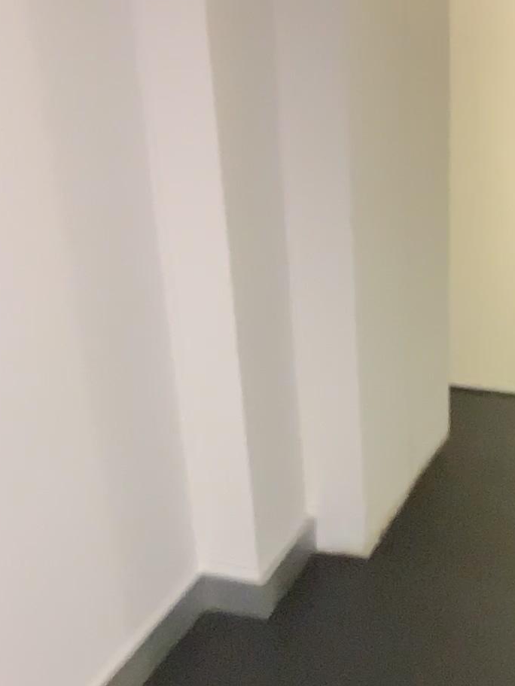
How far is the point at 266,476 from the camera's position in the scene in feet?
7.52

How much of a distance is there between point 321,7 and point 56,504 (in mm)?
931

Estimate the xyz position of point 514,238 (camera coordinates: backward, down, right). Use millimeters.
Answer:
(-4441, -383, 941)

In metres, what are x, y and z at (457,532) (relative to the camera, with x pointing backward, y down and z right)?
(-2.51, 0.40, 0.42)

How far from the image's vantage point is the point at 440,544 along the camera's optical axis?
2471mm

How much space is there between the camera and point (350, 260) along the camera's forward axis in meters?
2.21

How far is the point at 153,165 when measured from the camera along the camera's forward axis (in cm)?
190

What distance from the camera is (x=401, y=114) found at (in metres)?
2.40

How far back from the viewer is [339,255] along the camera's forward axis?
2.21 meters

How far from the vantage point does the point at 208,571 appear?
226 centimetres

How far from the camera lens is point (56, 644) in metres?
1.88

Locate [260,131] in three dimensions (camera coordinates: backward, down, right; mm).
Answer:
(-2123, -360, 6)

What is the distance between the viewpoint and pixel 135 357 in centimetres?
201
